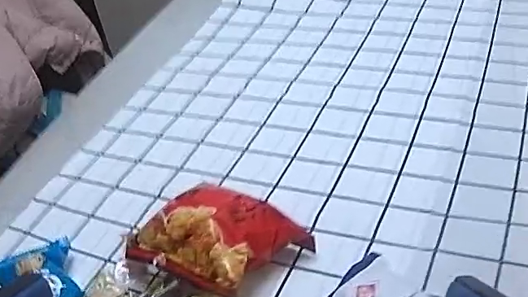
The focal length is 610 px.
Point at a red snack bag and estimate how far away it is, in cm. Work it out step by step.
Pixel: (207, 237)
Edges: (202, 288), (241, 194)
Size in the image = √((241 − 202)² + (288 − 194)²) = 102 px
Actual size ≈ 6.8 cm
Depth = focal length × actual size ÷ size in the image = 610 × 6.8 ÷ 102 = 40.7 cm
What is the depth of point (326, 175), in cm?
49.5
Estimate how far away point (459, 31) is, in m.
0.643
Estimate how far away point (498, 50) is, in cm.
59.9
